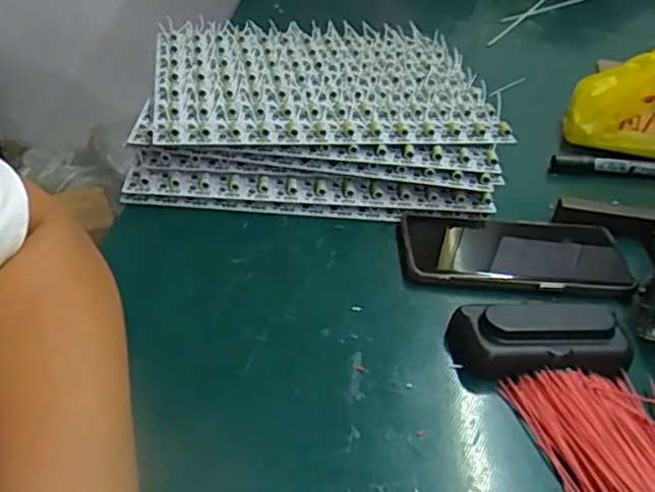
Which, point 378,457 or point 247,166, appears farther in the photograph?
point 247,166

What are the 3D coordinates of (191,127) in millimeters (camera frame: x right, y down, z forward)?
(-105, -92, 496)

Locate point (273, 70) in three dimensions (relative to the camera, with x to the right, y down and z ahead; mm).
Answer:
(-51, -163, 596)

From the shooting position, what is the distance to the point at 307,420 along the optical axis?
34.5 cm

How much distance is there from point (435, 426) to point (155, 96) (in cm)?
36.1

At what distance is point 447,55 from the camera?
0.658m

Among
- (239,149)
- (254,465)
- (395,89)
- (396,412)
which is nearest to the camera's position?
(254,465)

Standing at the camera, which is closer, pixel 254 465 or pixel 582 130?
pixel 254 465

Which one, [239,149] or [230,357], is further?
[239,149]

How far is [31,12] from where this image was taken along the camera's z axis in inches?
58.20

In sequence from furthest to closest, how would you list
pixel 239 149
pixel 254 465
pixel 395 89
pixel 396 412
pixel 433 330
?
pixel 395 89, pixel 239 149, pixel 433 330, pixel 396 412, pixel 254 465

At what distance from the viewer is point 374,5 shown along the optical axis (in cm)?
104.2

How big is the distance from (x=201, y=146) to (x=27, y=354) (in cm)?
26.4

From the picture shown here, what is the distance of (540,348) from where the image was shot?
38.0 cm

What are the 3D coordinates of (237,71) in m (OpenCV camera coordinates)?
(-0.083, -0.161, 0.590)

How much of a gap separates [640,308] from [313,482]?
276mm

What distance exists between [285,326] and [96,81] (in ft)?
4.409

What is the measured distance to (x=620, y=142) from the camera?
60.5 cm

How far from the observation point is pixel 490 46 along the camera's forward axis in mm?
875

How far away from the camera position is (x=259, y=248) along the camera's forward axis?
1.518 ft

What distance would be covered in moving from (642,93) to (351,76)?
0.264 m

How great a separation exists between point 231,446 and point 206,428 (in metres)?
0.017

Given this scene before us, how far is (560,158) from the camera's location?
1.925ft
